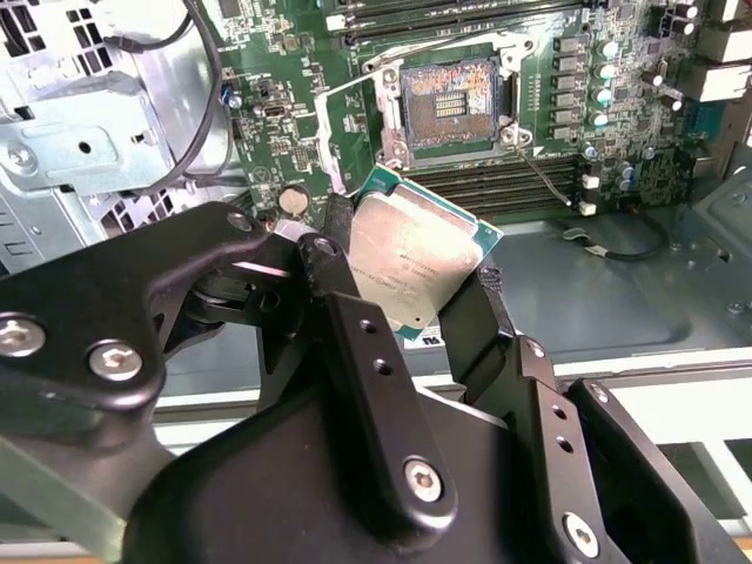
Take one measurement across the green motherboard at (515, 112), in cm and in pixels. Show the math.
Actual span ≈ 30.1 cm
Endpoints: (233, 112), (722, 112)
Span in the image = 722 − 233 = 489 px
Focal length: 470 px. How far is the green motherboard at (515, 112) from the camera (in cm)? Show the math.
Distance = focal length × actual span / span in the image = 470 × 30.1 / 489 = 28.9 cm
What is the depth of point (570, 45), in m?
0.27
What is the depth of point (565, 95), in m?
0.28
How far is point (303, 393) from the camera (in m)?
0.08
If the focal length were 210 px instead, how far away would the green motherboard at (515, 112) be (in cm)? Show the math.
Distance = focal length × actual span / span in the image = 210 × 30.1 / 489 = 12.9 cm
